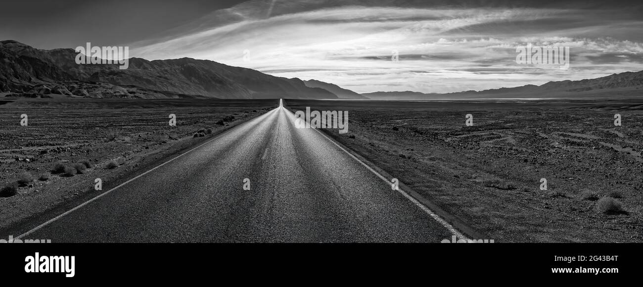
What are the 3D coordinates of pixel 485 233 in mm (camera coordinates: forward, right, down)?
(6059, 2753, 1511)

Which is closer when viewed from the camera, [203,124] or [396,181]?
[396,181]

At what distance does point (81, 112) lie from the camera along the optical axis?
5944 cm

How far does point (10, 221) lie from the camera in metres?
6.94

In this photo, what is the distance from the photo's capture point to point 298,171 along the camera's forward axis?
1134 cm

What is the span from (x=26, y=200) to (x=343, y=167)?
8.52 meters

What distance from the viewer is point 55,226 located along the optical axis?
21.0 feet

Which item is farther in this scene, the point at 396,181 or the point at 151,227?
the point at 396,181

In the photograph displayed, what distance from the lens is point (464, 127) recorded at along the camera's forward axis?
3306 centimetres

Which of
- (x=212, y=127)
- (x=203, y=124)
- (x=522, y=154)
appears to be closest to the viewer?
(x=522, y=154)

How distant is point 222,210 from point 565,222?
6.61 m

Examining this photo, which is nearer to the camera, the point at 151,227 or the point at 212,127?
the point at 151,227

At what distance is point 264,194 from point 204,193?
4.77 feet

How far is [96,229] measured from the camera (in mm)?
6145

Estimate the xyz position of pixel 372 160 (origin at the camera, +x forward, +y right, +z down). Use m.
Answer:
(14.02, 1.98, 0.66)

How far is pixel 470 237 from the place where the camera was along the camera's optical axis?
5.80m

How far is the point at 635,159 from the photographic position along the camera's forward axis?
1555 centimetres

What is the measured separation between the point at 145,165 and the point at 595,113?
192 feet

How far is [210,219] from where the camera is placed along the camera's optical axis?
662 cm

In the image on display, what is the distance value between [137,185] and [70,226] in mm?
3223

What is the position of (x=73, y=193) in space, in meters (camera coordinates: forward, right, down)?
(9.21, -6.31, 1.27)
